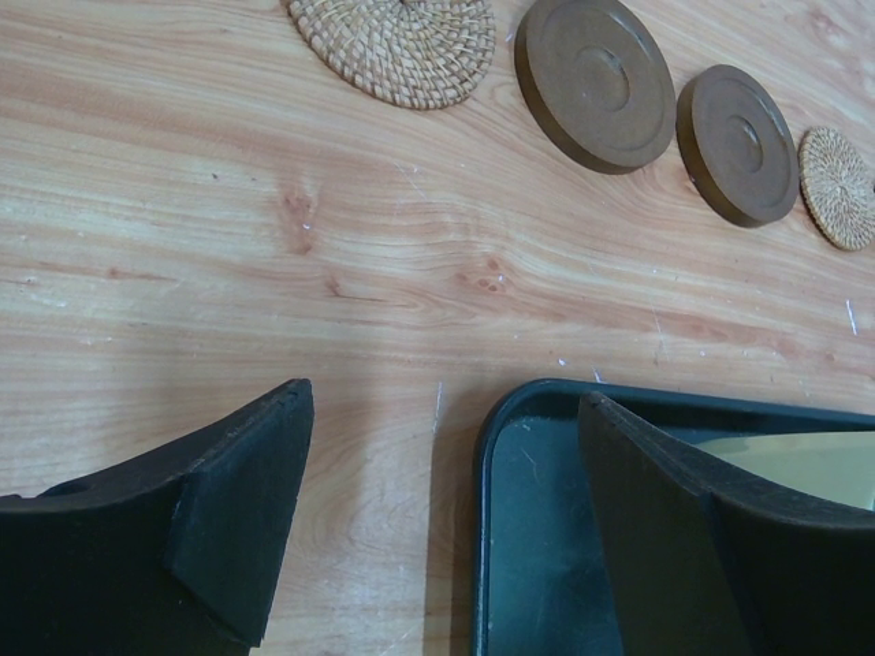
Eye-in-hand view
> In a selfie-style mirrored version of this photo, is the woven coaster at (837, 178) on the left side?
yes
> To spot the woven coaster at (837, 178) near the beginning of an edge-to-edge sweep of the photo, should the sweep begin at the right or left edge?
right
